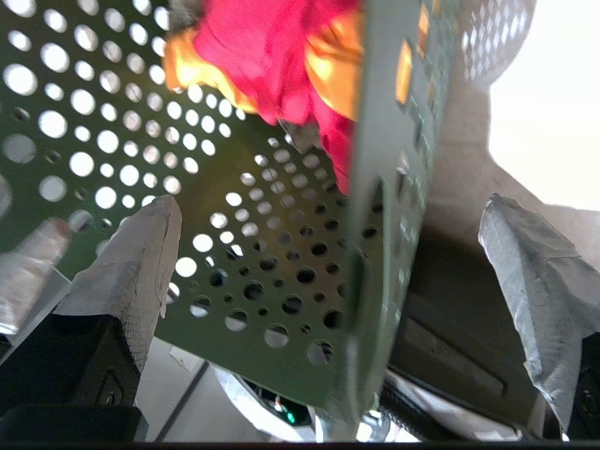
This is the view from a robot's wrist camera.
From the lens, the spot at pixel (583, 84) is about 14.0 inches away.
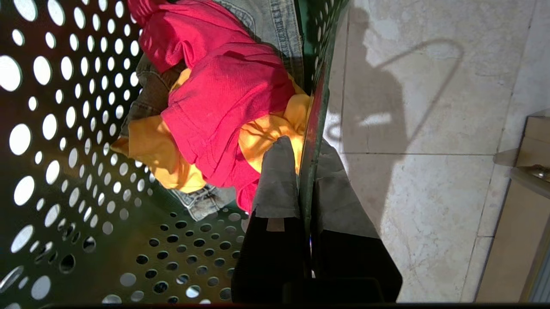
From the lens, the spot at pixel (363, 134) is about 22.9 inches away.
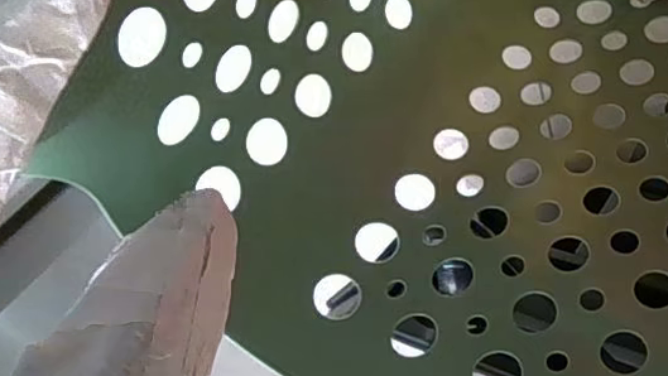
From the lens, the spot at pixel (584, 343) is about 11.9 inches away.
